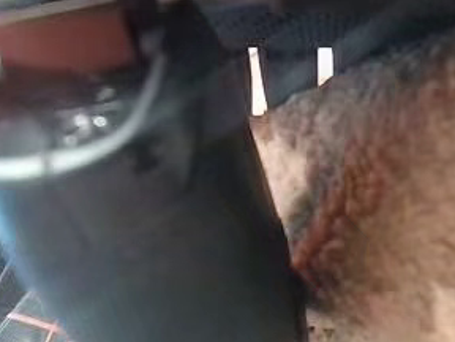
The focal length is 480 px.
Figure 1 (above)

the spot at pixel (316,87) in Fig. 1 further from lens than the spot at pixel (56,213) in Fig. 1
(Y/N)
Y.
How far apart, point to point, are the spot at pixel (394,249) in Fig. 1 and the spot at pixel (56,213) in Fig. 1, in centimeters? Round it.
4
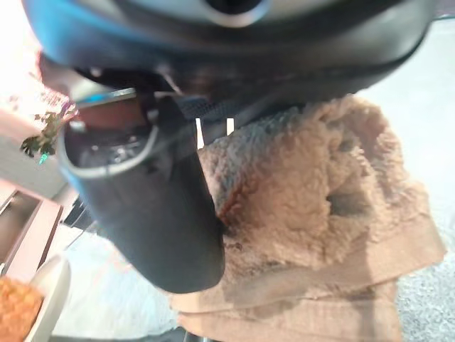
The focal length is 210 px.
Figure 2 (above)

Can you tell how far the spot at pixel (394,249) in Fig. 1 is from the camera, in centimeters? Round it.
7
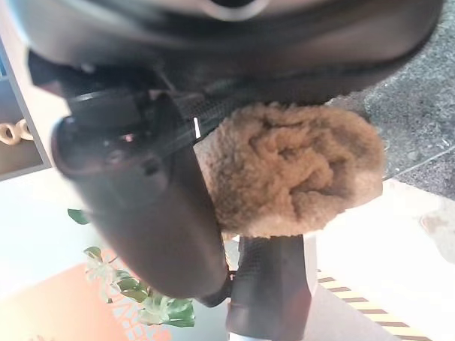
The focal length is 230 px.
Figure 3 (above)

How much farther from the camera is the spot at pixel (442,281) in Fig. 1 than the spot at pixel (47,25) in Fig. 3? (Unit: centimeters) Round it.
3
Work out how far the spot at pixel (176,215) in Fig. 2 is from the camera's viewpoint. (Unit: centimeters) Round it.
6
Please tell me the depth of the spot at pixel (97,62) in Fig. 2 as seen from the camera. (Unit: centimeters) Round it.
5
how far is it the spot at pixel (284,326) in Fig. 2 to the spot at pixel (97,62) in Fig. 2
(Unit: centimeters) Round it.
11
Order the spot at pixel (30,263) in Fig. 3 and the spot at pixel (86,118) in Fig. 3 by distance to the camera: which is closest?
spot at pixel (86,118) in Fig. 3
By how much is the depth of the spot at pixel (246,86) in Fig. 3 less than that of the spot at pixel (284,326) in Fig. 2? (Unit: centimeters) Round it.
4
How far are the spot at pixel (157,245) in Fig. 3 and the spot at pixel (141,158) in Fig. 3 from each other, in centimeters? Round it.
3
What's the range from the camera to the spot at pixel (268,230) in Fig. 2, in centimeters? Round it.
7
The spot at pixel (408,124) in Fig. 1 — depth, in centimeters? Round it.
7
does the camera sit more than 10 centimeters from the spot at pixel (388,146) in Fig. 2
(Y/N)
N.
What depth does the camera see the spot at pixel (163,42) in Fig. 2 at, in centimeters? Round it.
4
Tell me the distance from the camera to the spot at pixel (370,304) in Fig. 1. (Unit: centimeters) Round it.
7
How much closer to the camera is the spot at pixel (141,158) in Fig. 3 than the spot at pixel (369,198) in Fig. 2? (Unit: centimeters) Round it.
2
